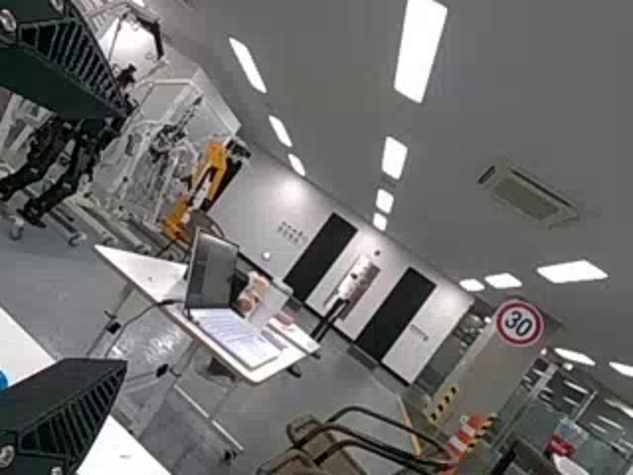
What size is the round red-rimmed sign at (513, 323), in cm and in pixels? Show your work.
Physical size ≈ 47.0 cm
Edge pixels: (497, 323), (542, 323)
Size in the image = 542 − 497 = 45 px
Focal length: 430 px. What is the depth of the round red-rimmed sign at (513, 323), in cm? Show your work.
Depth = focal length × physical size ÷ size in the image = 430 × 47.0 ÷ 45 = 449.1 cm
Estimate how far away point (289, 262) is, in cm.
846.4
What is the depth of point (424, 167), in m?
4.991
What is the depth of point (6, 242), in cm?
266.7
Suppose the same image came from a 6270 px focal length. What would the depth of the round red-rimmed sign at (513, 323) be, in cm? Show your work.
Depth = focal length × physical size ÷ size in the image = 6270 × 47.0 ÷ 45 = 6548.7 cm
